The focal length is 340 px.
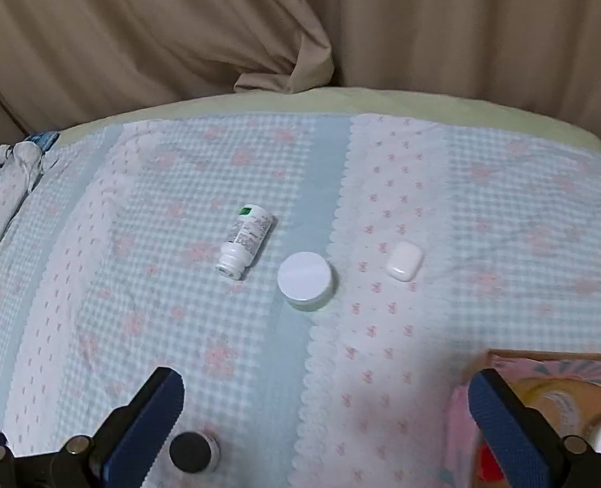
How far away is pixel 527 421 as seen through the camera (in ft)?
0.209

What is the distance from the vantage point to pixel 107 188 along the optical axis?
664 millimetres

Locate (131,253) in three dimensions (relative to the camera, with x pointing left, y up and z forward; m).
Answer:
(0.302, -0.011, 0.552)

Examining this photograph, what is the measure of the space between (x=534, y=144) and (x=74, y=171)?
41.98 inches

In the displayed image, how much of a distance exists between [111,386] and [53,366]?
15.7cm

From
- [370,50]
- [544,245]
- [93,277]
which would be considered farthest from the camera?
[370,50]

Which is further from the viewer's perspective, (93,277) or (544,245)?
(93,277)

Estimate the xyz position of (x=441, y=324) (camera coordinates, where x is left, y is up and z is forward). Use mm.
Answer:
(-180, -101, 397)

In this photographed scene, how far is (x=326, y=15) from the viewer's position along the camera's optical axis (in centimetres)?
58.3

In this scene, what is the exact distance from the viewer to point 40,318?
20.49 inches

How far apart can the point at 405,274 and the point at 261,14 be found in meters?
0.589

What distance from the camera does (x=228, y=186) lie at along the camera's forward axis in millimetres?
585

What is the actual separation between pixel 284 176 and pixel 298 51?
32.0 centimetres

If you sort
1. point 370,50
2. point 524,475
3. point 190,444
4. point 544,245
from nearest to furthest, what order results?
point 524,475, point 190,444, point 544,245, point 370,50

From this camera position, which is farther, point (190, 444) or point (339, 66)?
point (339, 66)

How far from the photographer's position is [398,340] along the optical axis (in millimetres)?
401

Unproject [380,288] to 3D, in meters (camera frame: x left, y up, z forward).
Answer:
(-0.106, -0.058, 0.441)

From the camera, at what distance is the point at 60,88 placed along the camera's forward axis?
2.739 feet

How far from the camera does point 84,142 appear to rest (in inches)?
31.96

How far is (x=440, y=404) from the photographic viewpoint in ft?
1.147

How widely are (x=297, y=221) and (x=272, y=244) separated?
53mm

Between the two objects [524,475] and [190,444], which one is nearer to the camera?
[524,475]

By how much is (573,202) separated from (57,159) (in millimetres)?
1271
